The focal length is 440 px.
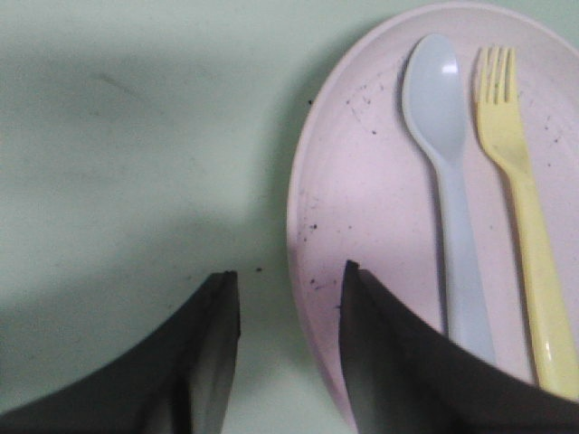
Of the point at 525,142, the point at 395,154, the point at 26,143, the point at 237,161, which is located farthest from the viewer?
the point at 525,142

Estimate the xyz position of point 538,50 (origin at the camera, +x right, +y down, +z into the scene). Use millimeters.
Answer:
(112, -66, 202)

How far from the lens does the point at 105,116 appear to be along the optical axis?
0.14 meters

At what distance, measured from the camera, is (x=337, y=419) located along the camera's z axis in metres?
0.16

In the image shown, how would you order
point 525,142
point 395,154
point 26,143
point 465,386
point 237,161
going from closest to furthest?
point 465,386 < point 26,143 < point 237,161 < point 395,154 < point 525,142

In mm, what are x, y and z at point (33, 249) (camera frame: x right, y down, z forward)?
(-76, 15, 132)

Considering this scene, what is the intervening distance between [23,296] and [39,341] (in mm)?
14

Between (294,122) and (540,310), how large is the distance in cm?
13.5

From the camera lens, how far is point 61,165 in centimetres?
13.8

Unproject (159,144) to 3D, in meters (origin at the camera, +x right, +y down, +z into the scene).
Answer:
(-0.044, -0.018, 0.151)

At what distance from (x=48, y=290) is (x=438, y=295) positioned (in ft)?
0.46

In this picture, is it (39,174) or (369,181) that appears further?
(369,181)

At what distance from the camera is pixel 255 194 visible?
0.16m

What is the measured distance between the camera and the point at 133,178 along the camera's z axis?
0.478ft

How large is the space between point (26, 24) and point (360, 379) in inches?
5.57

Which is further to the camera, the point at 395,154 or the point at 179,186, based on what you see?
the point at 395,154

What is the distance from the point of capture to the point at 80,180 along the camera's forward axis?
13.9cm

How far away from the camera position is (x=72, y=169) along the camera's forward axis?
5.47 inches

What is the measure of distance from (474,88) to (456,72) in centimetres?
2.0

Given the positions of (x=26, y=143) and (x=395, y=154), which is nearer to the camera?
(x=26, y=143)

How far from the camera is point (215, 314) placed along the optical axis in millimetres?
95

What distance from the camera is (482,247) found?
0.20 meters

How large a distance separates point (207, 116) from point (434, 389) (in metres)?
0.12
